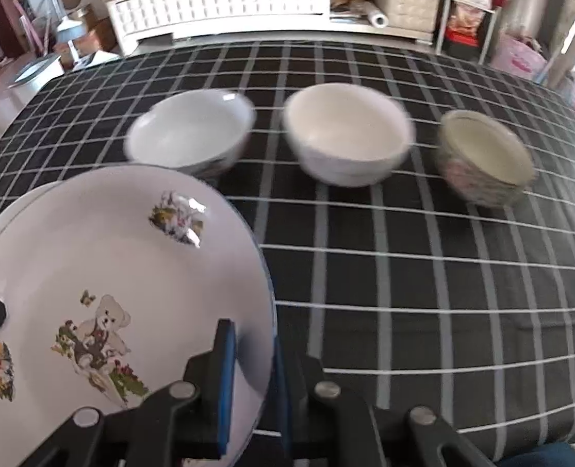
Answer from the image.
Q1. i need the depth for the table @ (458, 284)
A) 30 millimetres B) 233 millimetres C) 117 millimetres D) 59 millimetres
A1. B) 233 millimetres

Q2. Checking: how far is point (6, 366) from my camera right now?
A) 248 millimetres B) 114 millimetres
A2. B) 114 millimetres

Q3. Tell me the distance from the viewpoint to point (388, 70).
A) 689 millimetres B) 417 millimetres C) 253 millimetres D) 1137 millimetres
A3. B) 417 millimetres

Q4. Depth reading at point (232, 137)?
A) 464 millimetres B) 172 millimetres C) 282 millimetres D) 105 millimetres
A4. C) 282 millimetres

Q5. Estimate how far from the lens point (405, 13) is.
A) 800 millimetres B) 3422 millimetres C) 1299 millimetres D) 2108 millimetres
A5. C) 1299 millimetres

